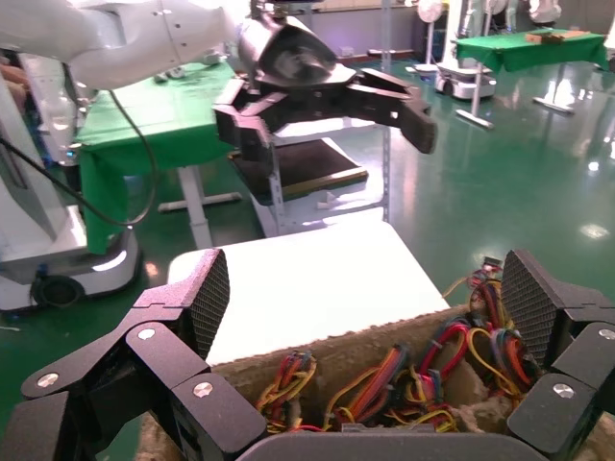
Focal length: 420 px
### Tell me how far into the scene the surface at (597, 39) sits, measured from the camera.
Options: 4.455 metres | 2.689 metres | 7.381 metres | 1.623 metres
2.689 metres

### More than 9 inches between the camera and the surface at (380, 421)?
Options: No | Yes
Yes

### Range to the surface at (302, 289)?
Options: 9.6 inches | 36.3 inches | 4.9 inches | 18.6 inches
36.3 inches

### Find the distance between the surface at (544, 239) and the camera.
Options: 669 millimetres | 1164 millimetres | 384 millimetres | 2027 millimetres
2027 millimetres

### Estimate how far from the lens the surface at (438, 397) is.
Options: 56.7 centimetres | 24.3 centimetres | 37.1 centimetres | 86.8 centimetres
37.1 centimetres

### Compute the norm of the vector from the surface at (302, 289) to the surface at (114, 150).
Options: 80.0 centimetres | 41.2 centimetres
80.0 centimetres

